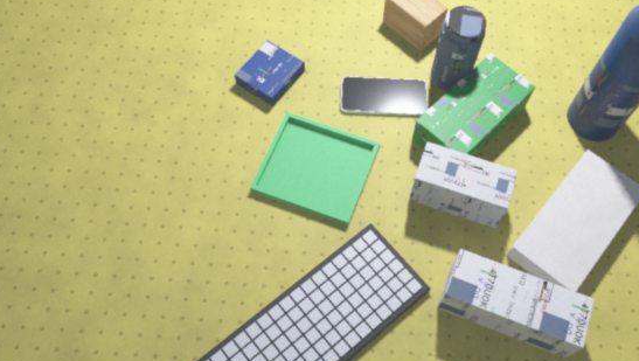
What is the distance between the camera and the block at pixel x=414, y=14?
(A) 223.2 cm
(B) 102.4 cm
B
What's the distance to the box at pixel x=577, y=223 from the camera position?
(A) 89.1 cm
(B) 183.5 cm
A
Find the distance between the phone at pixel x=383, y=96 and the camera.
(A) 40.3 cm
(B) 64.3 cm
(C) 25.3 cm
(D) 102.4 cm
D
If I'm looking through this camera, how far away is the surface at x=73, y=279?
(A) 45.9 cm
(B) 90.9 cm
B
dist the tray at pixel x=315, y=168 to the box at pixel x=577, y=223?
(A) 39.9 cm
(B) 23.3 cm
A
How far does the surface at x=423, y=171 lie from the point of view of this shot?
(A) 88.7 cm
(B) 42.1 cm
A
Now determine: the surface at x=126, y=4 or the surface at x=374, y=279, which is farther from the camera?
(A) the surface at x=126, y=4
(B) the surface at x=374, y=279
A
